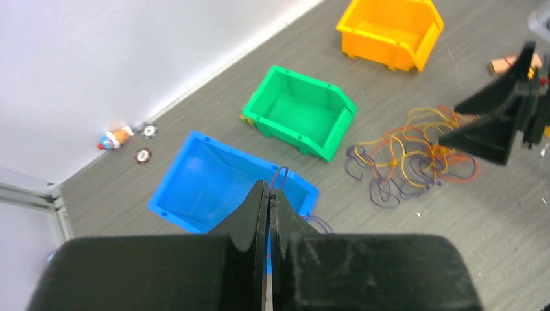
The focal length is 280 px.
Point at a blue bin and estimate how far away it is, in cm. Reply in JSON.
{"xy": [215, 172], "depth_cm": 57.5}
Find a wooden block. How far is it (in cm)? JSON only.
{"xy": [499, 64], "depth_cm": 52.3}
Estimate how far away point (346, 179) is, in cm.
51.8
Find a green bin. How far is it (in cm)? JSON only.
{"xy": [300, 110], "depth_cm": 58.8}
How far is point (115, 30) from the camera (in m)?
0.498
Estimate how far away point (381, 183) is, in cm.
50.3
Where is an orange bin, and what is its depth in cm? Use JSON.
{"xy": [390, 29], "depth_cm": 61.3}
